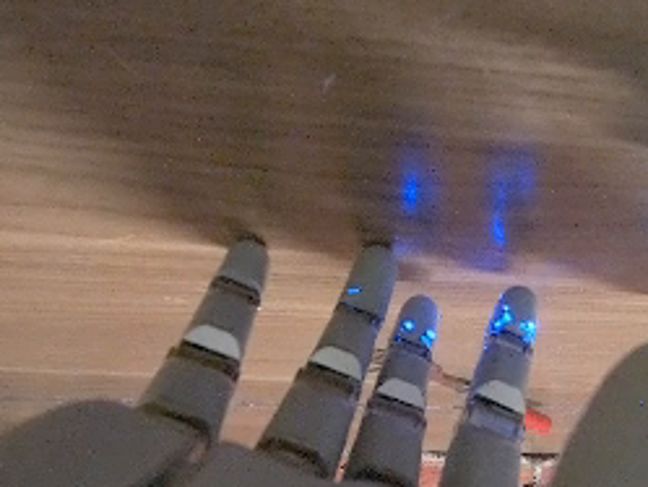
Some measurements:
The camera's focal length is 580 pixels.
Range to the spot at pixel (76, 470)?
2.8 inches
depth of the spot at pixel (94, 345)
12.4 inches
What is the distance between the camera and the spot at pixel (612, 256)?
7.2 inches
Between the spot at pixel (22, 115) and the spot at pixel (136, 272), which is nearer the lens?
The spot at pixel (22, 115)
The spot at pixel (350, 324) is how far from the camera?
5.3 inches
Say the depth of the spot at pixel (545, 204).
6.3 inches
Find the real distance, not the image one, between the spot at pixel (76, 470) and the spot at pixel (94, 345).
10.2 inches
